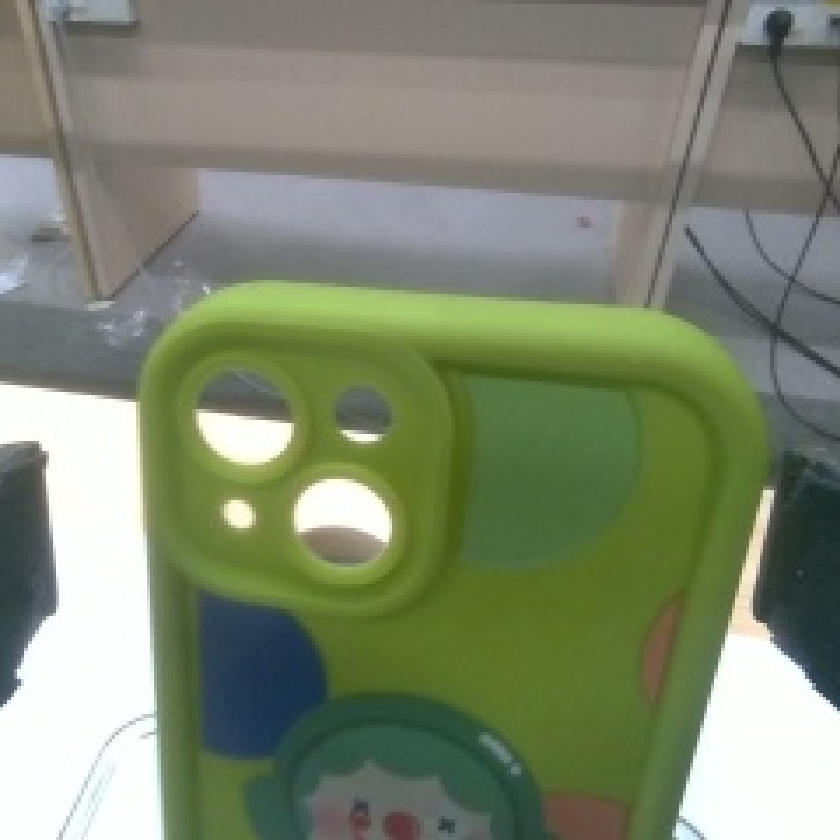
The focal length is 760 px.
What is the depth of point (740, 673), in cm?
23.8
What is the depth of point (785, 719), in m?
0.225
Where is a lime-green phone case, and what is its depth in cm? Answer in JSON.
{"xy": [467, 579], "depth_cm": 9.9}
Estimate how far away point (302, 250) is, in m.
1.962
